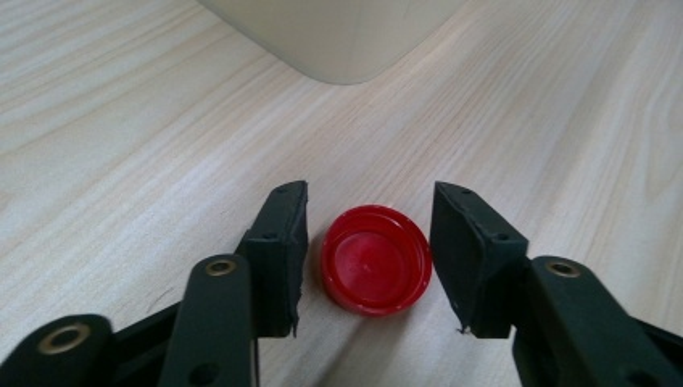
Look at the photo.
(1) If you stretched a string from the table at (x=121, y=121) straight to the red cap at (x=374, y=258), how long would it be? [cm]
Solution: 10.3 centimetres.
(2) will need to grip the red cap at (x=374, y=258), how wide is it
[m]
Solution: 0.035 metres.
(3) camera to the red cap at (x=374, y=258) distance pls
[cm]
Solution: 11.3 centimetres.
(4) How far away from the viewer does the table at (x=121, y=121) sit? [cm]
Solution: 12.7 centimetres.
